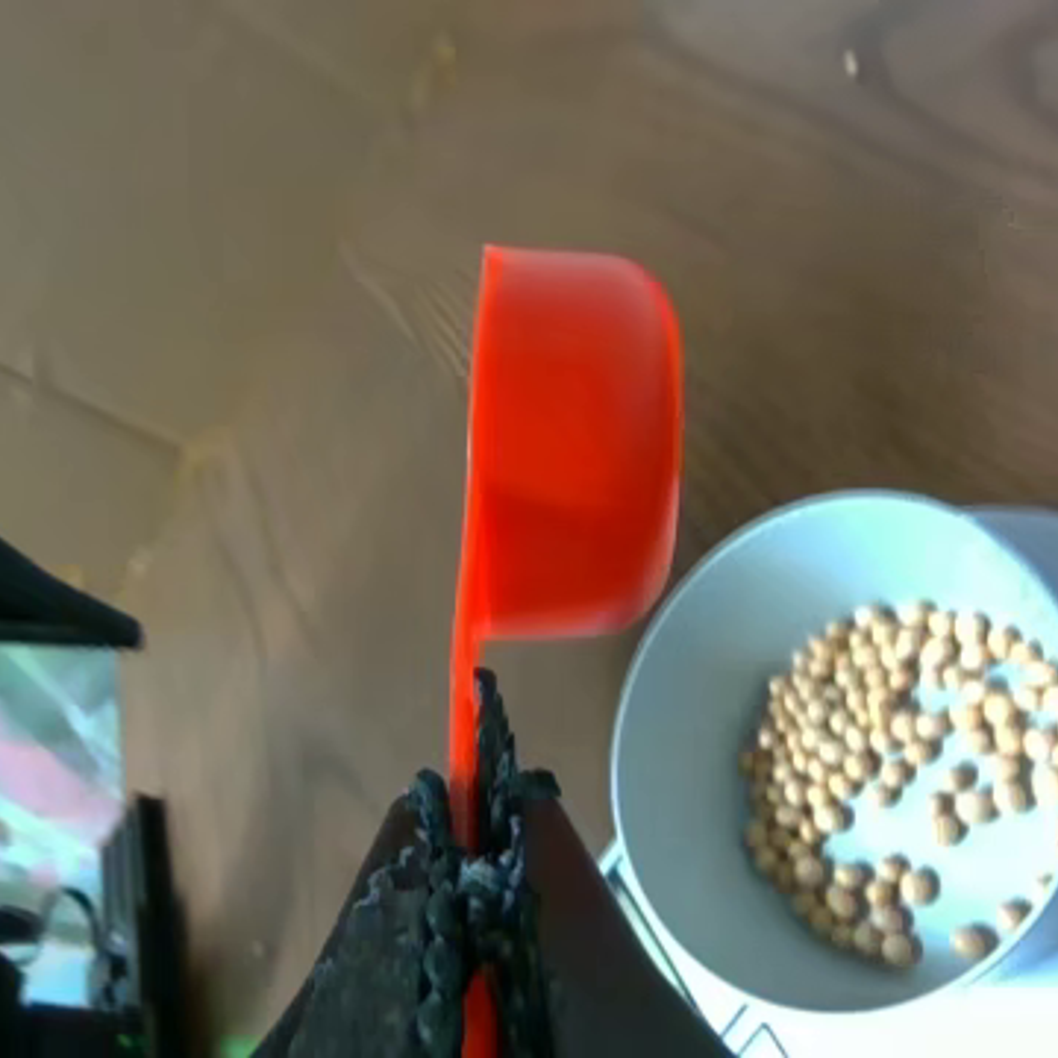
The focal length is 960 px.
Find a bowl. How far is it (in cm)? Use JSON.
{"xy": [856, 548], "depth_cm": 24.5}
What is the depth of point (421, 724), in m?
0.490
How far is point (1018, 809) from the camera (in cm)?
21.3
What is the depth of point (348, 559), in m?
0.624
